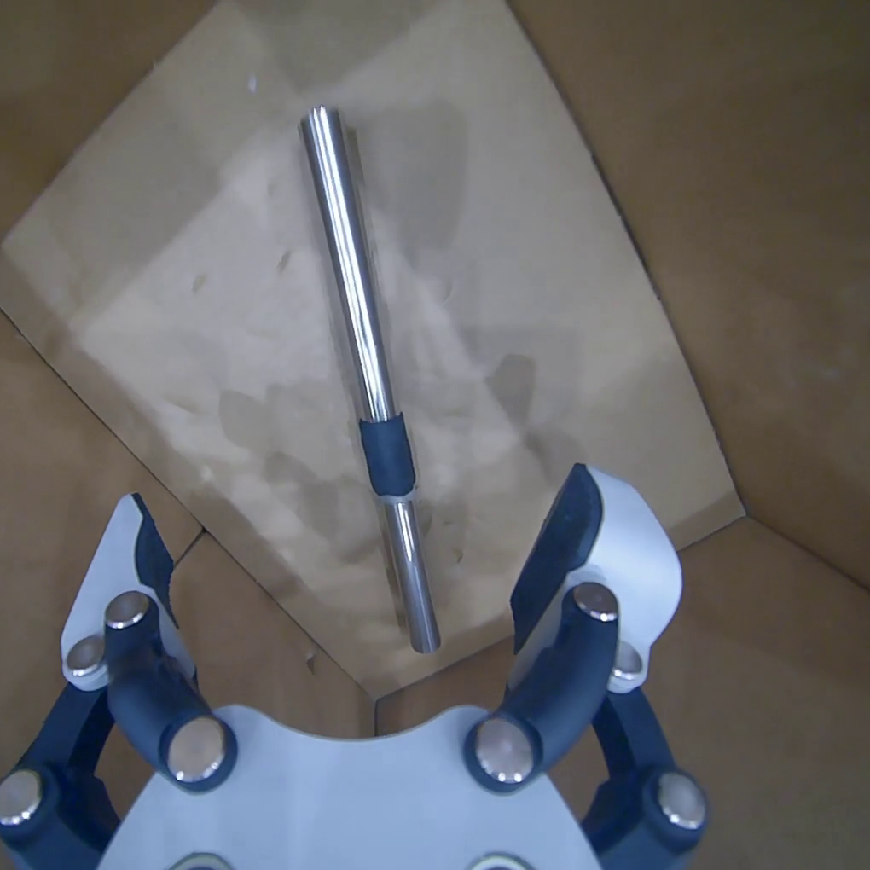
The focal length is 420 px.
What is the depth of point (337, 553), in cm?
20.1
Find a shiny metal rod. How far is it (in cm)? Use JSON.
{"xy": [361, 342], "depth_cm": 15.3}
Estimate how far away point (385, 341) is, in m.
0.17
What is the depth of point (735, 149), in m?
0.09
